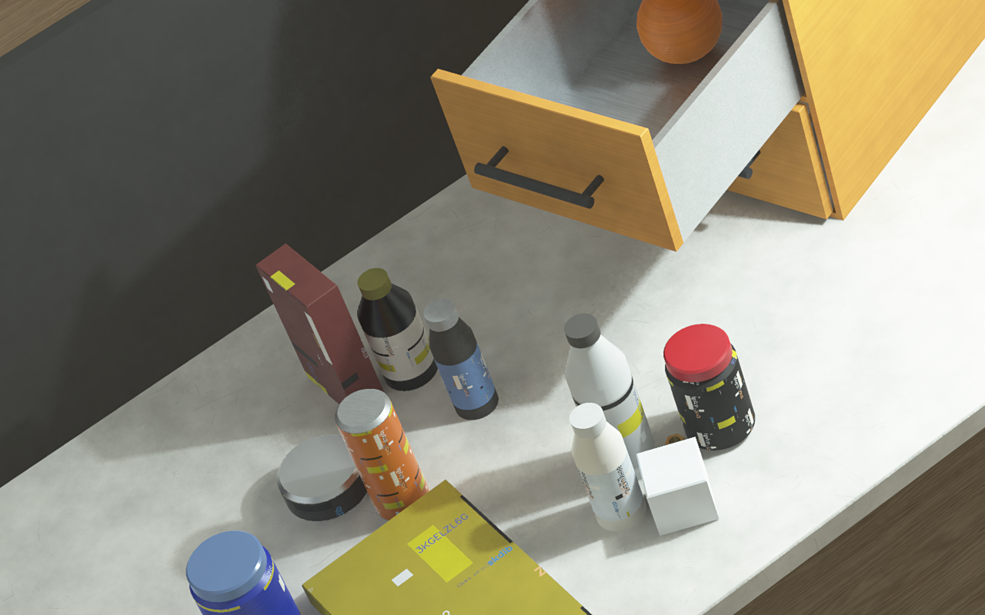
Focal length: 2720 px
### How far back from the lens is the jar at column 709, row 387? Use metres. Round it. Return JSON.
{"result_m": 2.4}

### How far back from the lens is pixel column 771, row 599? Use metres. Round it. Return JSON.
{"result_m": 3.5}

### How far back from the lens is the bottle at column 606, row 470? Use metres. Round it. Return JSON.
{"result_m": 2.4}

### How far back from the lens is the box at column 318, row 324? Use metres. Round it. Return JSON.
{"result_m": 2.5}

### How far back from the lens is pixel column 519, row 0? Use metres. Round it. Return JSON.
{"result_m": 2.9}

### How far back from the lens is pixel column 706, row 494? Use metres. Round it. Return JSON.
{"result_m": 2.4}

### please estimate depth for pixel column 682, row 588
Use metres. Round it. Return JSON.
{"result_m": 2.4}

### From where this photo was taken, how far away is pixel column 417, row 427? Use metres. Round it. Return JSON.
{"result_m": 2.6}

